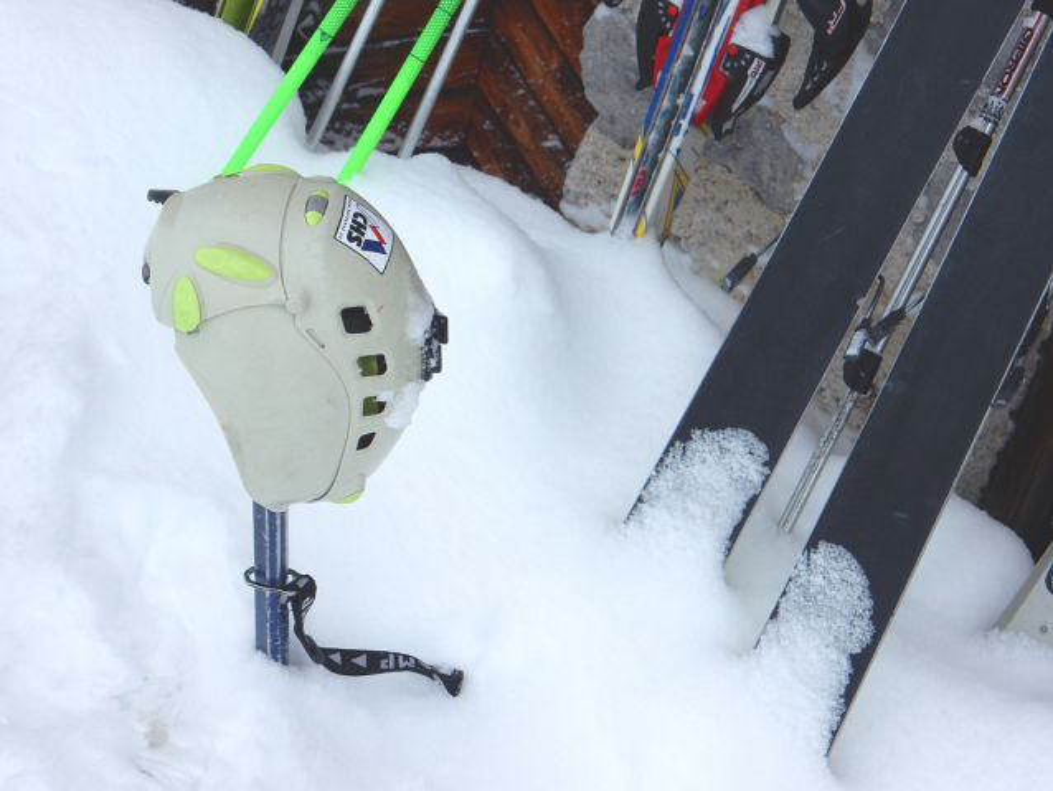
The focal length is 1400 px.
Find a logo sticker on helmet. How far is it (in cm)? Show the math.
Location: (365, 233)
Endpoints: (344, 198), (387, 268)
Span in pixels = √((387 - 344)² + (268 - 198)²) = 82 px
Actual span ≈ 6.2 cm
Distance from the camera = focal length · actual span / span in pixels = 1400 · 6.2 / 82 = 105.9 cm
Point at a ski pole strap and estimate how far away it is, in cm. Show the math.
Location: (349, 658)
Endpoints: (245, 580), (456, 696)
Span in pixels = √((456 - 245)² + (696 - 580)²) = 241 px
Actual span ≈ 21.6 cm
Distance from the camera = focal length · actual span / span in pixels = 1400 · 21.6 / 241 = 125.5 cm
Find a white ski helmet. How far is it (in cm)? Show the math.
Location: (296, 327)
Endpoints: (226, 175), (362, 489)
Span in pixels = √((362 - 226)² + (489 - 175)²) = 342 px
Actual span ≈ 25.6 cm
Distance from the camera = focal length · actual span / span in pixels = 1400 · 25.6 / 342 = 104.8 cm
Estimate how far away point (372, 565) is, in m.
1.379
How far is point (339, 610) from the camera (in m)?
1.349
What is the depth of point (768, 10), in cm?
161.7
